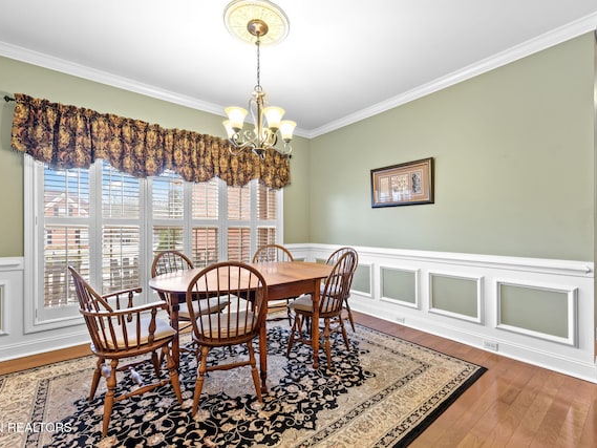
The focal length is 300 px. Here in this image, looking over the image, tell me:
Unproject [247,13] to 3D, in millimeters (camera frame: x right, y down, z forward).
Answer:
(-356, -1489, 2107)

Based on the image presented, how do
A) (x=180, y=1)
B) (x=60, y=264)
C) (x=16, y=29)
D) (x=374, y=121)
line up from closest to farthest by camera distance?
(x=180, y=1), (x=16, y=29), (x=60, y=264), (x=374, y=121)

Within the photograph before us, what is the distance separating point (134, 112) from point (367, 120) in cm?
282

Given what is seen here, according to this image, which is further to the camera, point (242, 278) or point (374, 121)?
point (374, 121)

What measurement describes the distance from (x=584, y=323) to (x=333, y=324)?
228cm

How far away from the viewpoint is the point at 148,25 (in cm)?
238

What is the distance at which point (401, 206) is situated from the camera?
354 cm

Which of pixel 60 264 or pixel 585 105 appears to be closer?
pixel 585 105

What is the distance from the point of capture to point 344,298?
2.66 m

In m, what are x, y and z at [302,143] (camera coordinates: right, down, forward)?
(0.08, -1.32, 4.85)

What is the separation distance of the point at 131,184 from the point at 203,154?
870 millimetres

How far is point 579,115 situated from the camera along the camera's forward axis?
7.24ft

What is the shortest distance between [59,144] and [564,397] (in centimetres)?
461

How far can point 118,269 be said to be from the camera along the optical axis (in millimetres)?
3260

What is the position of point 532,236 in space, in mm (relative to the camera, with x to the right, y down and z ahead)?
(2033, 109, 2461)

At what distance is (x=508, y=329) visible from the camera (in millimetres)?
2577

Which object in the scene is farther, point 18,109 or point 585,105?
point 18,109

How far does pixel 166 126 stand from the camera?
3592 millimetres

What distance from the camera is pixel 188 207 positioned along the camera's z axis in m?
3.73

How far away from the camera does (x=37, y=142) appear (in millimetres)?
2789

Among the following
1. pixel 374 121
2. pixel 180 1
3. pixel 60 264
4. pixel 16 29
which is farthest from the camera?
pixel 374 121

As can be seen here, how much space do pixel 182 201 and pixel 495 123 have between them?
11.4 feet

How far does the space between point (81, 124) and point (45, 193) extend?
74 cm
